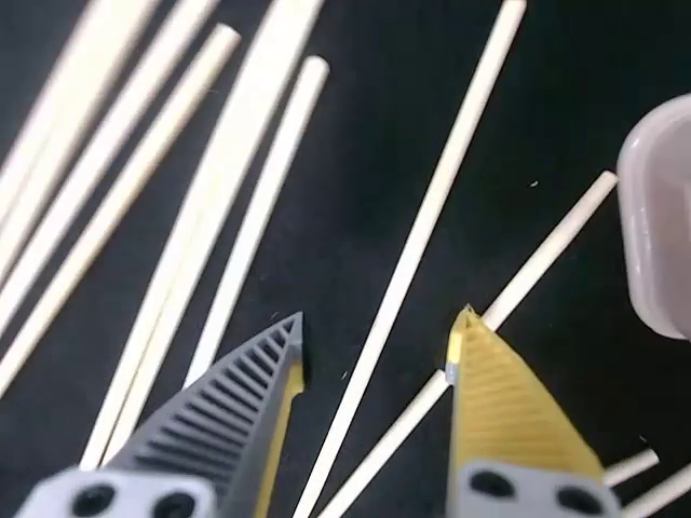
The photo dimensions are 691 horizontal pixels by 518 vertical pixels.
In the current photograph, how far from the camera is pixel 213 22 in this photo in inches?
5.41

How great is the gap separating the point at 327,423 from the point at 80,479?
0.112m

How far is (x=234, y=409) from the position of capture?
0.098 meters

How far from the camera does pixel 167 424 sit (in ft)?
0.297

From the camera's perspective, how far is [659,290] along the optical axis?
0.510ft

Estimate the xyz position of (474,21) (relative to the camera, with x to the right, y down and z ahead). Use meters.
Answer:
(0.037, -0.068, 0.137)

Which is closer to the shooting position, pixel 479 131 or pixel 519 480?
pixel 519 480

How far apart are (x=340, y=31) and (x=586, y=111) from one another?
75 mm

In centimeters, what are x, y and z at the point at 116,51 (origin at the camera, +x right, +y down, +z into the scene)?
(-6.4, -6.0, 13.9)

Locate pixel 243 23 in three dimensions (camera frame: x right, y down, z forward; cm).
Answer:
(-2.8, -6.8, 13.8)

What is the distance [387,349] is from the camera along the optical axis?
16.8 centimetres

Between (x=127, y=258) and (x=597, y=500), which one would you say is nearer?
(x=597, y=500)

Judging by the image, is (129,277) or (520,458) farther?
(129,277)

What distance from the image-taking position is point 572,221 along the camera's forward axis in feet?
0.499

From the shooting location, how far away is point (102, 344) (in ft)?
0.523

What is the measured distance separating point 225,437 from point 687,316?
0.149 m

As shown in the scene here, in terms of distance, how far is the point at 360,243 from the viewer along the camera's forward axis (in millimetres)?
156

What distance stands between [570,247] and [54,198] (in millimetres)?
160

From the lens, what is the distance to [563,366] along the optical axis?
0.169m

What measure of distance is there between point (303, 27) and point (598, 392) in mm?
155
